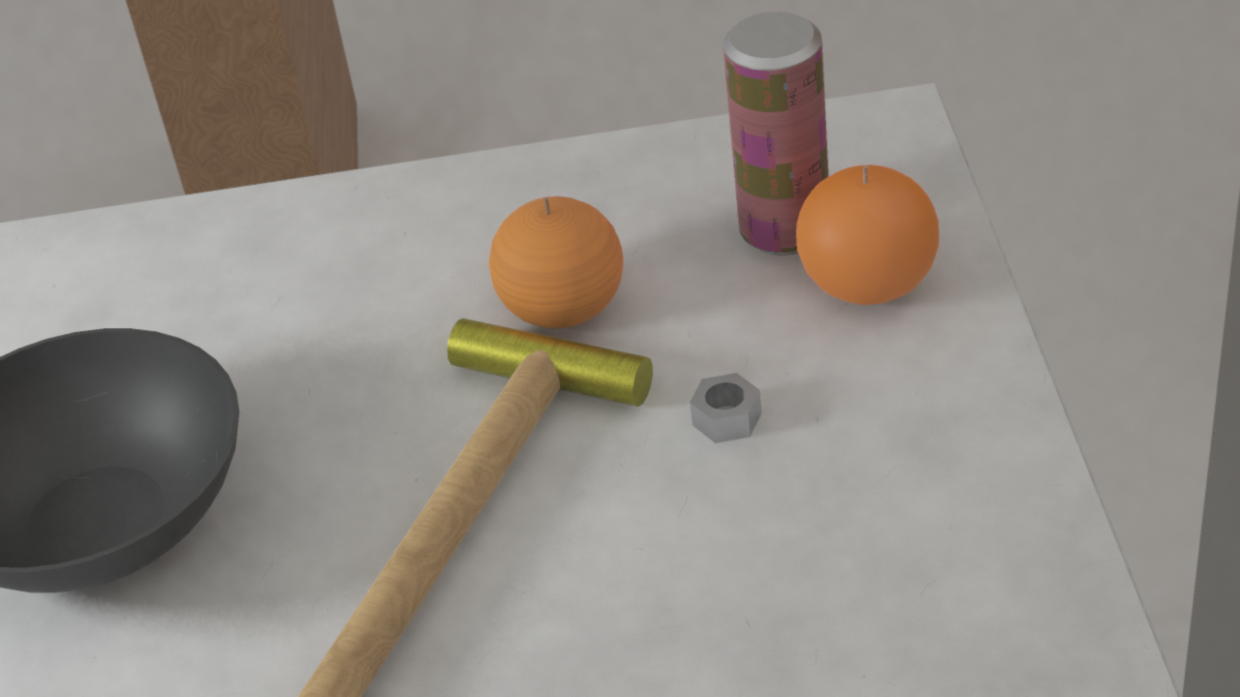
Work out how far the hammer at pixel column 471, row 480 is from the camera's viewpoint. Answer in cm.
104.1 cm.

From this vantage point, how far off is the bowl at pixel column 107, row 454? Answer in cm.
111.2 cm.

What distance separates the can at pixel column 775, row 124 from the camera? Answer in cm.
112.0 cm.

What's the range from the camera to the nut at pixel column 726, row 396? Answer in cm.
109.2 cm.

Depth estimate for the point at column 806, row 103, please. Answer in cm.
111.7 cm.

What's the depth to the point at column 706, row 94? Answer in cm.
288.6 cm.

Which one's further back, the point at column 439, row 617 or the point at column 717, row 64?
The point at column 717, row 64.

